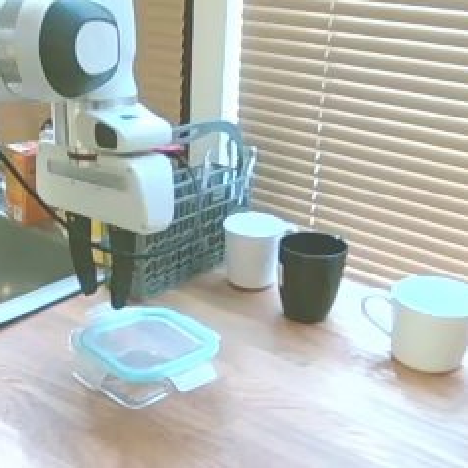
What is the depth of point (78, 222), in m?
0.86
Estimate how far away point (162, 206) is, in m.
0.76
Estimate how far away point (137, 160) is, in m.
0.73
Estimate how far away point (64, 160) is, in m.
0.84
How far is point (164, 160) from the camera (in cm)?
75.0
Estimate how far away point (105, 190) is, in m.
0.79
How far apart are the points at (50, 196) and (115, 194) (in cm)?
12.7
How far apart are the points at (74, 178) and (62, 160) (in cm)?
2.9
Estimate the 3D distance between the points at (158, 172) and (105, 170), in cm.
6.6
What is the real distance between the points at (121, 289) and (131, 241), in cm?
5.6
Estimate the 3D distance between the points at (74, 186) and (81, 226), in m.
0.05
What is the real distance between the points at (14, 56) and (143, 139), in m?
0.14
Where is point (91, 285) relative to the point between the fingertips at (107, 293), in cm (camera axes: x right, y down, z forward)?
-1.9, -1.0, 1.0
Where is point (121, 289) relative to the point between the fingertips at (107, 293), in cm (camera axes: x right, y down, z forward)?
1.7, -0.2, -2.8
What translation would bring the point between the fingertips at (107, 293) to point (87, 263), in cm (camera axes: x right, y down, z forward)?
-2.2, -3.3, -0.3
